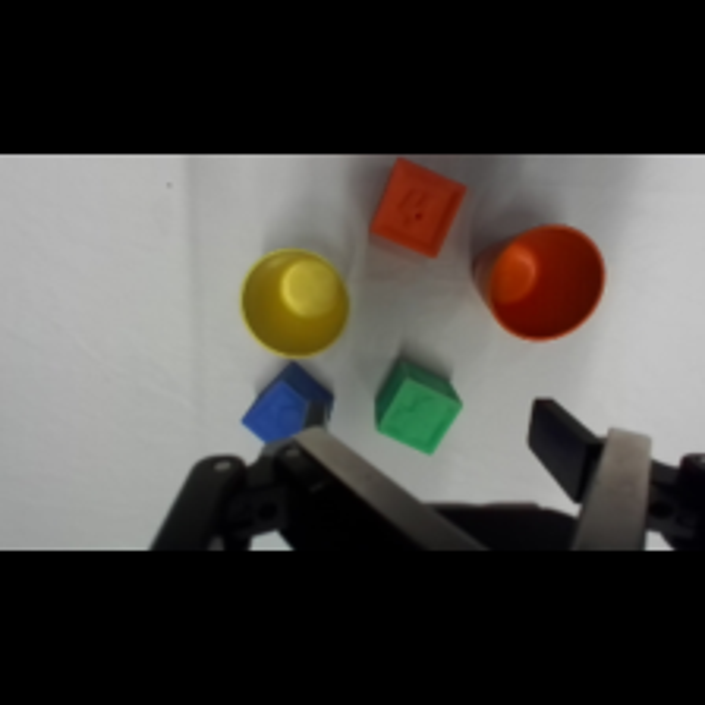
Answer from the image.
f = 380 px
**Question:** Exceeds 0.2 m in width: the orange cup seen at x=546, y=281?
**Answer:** no

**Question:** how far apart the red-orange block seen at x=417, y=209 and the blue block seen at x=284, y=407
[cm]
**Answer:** 19.1 cm

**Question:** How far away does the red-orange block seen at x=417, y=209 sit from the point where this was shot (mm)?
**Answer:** 278 mm

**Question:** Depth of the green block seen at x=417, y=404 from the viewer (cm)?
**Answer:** 32.1 cm

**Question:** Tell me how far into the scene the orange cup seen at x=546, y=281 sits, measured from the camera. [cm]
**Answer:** 32.3 cm

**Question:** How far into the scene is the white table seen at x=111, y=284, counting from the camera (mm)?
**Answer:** 349 mm

